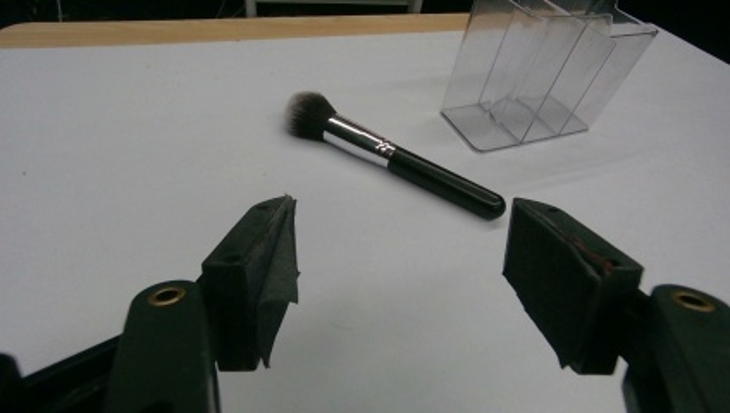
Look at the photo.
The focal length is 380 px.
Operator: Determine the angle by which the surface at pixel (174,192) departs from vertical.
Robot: 90 deg
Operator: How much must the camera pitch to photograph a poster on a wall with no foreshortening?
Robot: 47 deg
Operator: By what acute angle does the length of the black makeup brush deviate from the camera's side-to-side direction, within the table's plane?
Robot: 26 deg
